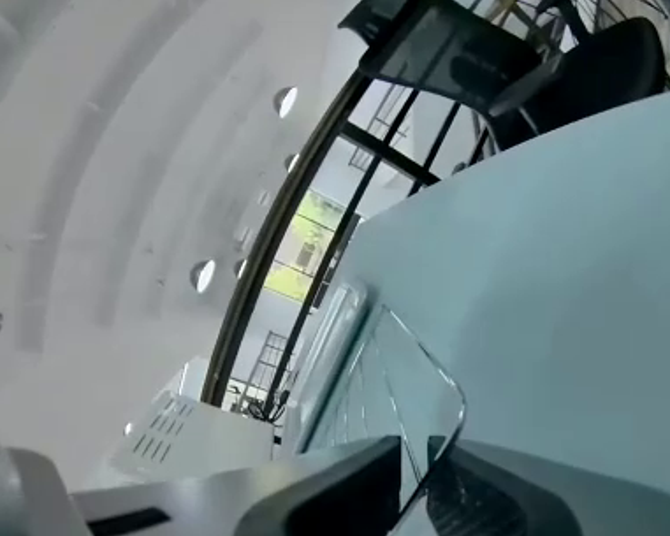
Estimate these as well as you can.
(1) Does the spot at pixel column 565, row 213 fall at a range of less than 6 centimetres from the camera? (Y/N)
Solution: N
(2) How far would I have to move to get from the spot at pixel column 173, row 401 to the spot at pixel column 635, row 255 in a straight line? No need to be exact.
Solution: roughly 68 centimetres
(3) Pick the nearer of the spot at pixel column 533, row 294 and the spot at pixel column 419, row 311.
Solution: Looks like the spot at pixel column 533, row 294.
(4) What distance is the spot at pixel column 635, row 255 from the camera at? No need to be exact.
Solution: Close to 6 centimetres.
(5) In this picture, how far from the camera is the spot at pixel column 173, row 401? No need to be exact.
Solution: Close to 49 centimetres.
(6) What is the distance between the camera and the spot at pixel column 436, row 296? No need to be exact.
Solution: Roughly 18 centimetres from the viewpoint.
